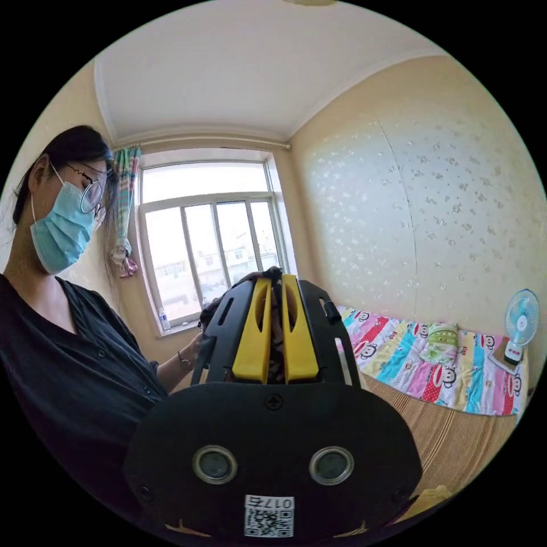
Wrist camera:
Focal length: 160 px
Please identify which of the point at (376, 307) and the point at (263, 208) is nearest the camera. The point at (376, 307).
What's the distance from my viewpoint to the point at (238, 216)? 5.7 ft.
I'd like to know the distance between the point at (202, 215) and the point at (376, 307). 6.5 ft.
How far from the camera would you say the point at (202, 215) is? 5.0 ft.
